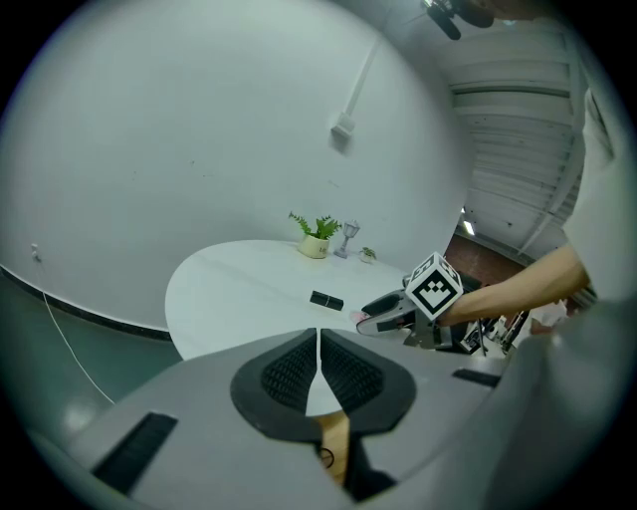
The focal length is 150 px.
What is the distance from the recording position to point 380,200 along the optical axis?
2.742 feet

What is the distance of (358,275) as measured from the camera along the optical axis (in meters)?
0.575

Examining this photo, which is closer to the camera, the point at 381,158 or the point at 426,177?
the point at 381,158

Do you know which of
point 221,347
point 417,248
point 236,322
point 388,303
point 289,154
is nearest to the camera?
point 221,347

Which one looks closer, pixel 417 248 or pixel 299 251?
pixel 299 251

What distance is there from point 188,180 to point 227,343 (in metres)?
0.590

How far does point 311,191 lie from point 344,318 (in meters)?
0.549

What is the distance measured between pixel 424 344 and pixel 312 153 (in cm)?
72.9

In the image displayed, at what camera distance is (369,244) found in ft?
3.078

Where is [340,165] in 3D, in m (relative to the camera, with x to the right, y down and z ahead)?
(0.107, -0.422, 0.653)

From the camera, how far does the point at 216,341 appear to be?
0.156m

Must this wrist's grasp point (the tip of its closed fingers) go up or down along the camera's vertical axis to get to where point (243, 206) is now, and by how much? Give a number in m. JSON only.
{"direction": "up", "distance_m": 0.244}

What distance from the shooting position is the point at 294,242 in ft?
2.267

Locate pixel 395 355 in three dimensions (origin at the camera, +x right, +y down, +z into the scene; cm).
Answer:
(3.8, 5.0, 6.1)

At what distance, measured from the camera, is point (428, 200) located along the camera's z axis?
1.055 metres

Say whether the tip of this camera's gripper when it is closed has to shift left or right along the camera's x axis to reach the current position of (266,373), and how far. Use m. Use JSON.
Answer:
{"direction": "left", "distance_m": 0.030}

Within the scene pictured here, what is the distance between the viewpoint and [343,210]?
75.8 centimetres

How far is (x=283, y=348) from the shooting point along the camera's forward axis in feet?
0.243

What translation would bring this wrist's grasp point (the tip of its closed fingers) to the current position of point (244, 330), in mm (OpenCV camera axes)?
(-115, 56, 81)

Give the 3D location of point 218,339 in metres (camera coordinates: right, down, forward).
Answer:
(-0.130, 0.111, 0.160)

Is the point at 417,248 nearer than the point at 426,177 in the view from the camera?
No

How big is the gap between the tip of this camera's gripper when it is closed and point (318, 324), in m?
0.167

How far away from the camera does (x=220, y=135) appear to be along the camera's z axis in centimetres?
40.6

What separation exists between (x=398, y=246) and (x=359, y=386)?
120.1 centimetres

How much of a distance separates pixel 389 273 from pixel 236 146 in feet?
3.053

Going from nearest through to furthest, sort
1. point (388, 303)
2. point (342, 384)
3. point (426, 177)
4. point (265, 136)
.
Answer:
point (342, 384) < point (388, 303) < point (265, 136) < point (426, 177)

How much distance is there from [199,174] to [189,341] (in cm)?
57.1
